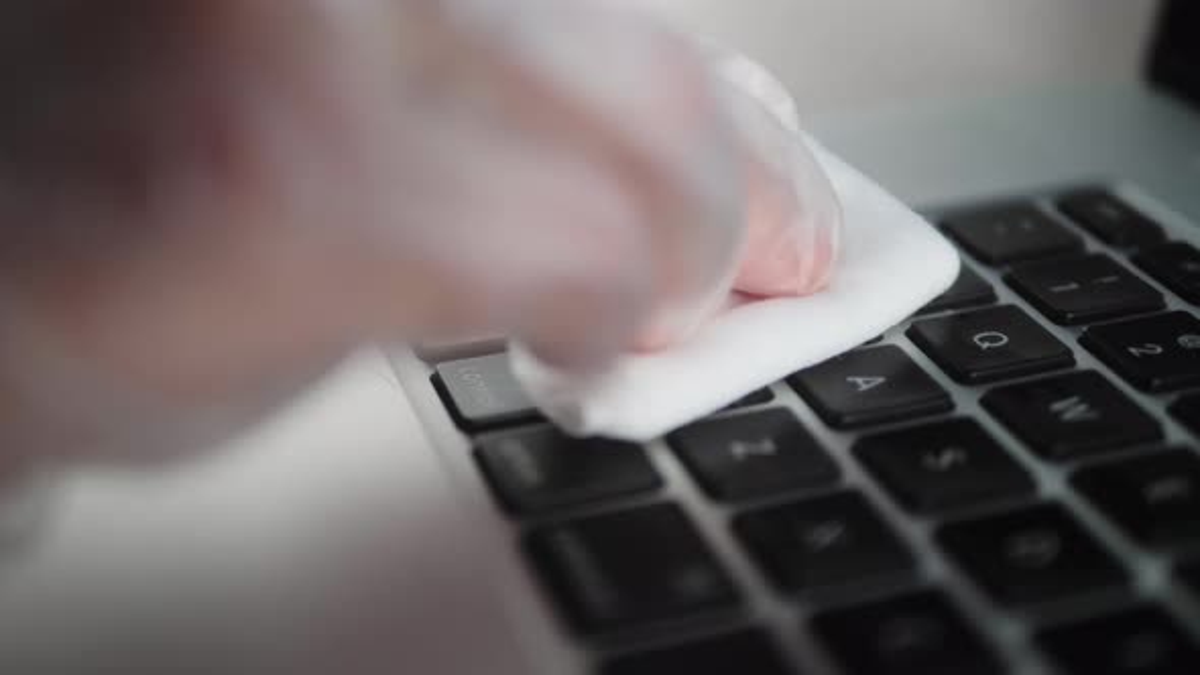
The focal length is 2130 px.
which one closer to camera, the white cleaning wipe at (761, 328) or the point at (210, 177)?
the point at (210, 177)

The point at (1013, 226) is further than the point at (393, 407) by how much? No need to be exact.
approximately 0.05 m

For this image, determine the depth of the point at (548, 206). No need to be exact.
approximately 0.22 m

